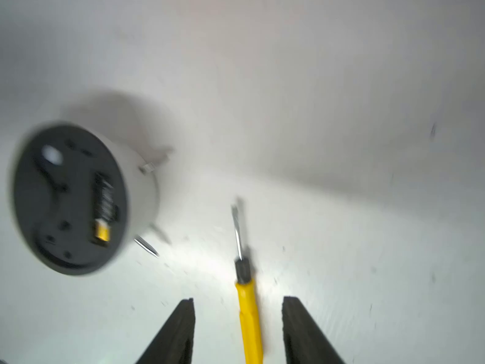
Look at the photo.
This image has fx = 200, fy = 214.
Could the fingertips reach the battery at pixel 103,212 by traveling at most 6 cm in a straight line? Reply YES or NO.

NO

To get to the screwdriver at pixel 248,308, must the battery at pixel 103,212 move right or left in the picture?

right

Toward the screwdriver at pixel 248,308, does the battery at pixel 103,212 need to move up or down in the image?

down

